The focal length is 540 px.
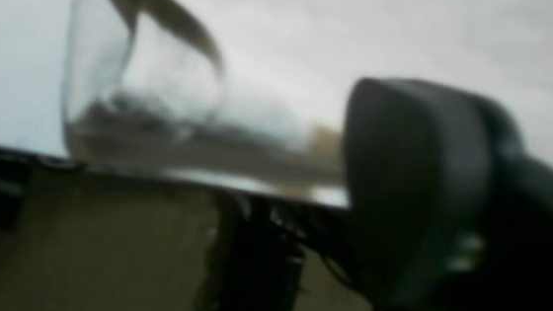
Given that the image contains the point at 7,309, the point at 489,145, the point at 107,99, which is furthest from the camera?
the point at 7,309

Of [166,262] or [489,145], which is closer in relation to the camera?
[489,145]

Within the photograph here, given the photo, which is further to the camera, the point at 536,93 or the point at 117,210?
the point at 117,210

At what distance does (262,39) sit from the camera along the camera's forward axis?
138 millimetres

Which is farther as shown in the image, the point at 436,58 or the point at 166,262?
the point at 166,262

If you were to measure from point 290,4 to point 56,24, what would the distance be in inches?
2.33

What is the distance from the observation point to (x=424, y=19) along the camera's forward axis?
0.152 m

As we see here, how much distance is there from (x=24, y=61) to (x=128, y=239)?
32.68 inches

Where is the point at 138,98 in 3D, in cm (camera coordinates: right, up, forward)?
(-3.3, 1.4, 12.3)

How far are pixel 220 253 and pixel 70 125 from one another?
0.864 meters

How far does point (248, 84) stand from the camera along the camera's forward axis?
133 millimetres

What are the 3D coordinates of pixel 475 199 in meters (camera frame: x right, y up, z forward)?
(0.024, -0.005, 0.072)

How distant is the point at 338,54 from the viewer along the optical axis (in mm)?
146

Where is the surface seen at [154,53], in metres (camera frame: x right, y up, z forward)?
(-0.030, 0.025, 0.126)

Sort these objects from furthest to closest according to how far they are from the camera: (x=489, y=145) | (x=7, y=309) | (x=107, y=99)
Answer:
(x=7, y=309), (x=107, y=99), (x=489, y=145)

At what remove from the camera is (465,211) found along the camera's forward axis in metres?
0.073

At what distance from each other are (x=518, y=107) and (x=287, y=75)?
0.069m

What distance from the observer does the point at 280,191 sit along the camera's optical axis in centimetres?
14.8

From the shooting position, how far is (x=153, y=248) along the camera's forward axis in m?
0.928

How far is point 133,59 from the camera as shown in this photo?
124 mm

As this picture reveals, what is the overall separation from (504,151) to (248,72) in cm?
7.4

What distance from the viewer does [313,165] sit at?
14.6cm

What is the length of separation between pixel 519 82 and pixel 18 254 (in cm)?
86.8
